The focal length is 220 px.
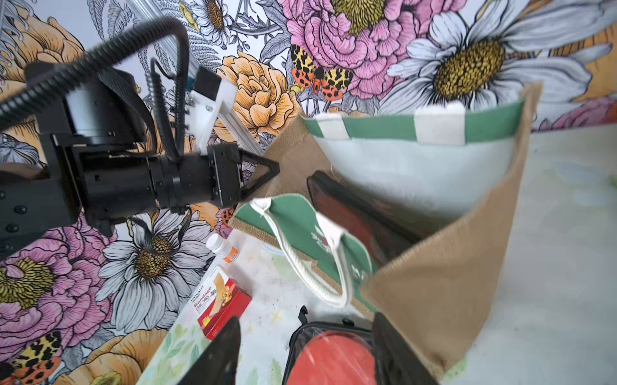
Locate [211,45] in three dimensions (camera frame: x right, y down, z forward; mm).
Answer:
(-243, -382, 572)

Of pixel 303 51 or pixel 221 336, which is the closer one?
pixel 221 336

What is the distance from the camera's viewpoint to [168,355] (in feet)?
1.660

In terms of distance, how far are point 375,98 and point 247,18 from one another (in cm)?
33.2

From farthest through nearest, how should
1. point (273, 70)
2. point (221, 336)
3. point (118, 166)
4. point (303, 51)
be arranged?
point (273, 70), point (303, 51), point (118, 166), point (221, 336)

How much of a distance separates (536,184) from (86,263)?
0.878 metres

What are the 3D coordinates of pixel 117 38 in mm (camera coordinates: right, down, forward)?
(-99, -80, 115)

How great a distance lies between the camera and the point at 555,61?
332mm

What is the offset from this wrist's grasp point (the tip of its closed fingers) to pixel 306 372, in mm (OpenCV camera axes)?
(5, 183, 217)

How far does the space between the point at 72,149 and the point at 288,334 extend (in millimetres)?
378

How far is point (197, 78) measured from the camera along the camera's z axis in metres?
0.244

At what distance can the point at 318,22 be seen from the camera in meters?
0.428

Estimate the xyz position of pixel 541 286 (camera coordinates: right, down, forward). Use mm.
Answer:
(297, 100, 268)

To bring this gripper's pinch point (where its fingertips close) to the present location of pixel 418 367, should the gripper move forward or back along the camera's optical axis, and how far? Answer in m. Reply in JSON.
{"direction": "back", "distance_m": 0.030}

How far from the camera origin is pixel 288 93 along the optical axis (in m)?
0.587

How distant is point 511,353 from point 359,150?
0.912 ft

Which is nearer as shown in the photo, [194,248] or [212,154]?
[212,154]

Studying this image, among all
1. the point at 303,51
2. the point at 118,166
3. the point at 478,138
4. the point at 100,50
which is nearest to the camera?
the point at 100,50

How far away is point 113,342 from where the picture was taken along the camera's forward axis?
20.34 inches

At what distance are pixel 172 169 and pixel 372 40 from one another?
1.369 feet

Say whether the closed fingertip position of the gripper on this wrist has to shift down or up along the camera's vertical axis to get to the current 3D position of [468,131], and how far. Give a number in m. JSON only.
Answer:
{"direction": "up", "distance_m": 0.098}

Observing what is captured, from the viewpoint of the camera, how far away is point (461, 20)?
13.49 inches

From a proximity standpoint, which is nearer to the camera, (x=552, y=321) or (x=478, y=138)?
(x=478, y=138)

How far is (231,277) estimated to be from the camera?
1.655 ft

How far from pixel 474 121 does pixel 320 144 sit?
19.0 centimetres

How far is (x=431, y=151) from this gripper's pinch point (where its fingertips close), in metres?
0.180

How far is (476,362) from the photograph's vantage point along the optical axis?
0.255 metres
